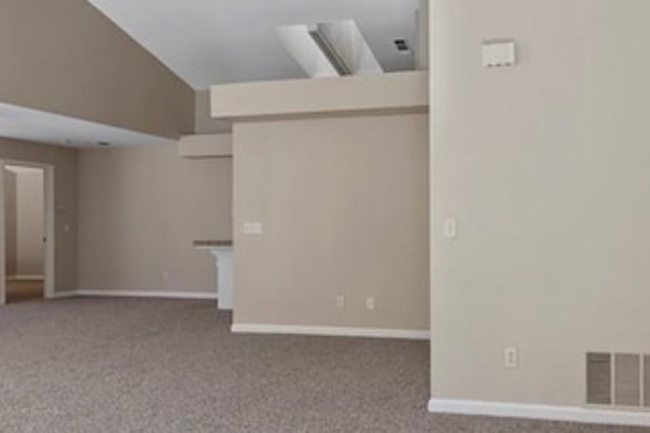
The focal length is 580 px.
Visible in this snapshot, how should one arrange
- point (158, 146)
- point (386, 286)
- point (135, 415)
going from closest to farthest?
point (135, 415) → point (386, 286) → point (158, 146)

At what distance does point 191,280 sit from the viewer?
9765 millimetres

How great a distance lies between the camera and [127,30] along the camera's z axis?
866 cm

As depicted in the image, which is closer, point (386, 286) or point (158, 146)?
point (386, 286)

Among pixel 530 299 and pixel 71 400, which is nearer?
pixel 530 299

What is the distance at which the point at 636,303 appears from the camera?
294 cm

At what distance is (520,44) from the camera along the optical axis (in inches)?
127

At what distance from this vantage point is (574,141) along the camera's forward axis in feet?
10.1

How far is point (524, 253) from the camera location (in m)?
3.20

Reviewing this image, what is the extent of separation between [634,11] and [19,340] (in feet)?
20.3

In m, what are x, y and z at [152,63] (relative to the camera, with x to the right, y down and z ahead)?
(-2.46, -2.28, 9.30)

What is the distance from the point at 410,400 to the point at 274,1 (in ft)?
17.2

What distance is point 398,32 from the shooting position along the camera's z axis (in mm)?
7545

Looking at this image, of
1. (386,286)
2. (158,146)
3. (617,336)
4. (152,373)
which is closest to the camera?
(617,336)

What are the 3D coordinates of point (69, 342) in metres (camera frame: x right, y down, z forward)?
(-2.37, 1.23, 6.08)

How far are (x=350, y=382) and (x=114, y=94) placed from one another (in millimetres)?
5965

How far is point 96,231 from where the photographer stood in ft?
34.4

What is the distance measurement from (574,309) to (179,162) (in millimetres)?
7940

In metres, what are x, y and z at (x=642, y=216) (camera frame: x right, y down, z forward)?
(1.77, 0.00, 2.93)

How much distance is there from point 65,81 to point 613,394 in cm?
713

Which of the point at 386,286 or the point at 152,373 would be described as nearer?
the point at 152,373

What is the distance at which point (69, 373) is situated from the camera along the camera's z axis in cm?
479

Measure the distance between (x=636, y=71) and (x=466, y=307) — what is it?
166 centimetres
